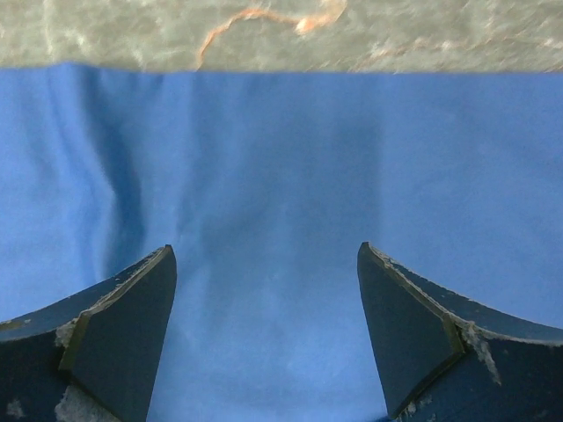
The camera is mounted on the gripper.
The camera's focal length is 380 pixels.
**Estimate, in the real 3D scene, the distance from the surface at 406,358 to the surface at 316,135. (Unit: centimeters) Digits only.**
11.8

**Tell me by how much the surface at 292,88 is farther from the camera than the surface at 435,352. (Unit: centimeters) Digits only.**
10.4

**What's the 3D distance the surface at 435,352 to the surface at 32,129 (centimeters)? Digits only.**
18.8

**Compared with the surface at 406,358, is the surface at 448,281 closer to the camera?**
No.

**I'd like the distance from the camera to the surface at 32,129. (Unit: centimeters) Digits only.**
17.3

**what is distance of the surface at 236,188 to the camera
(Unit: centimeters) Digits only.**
18.5

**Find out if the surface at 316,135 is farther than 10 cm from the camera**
Yes.

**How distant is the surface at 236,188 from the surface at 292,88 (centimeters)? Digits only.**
5.6

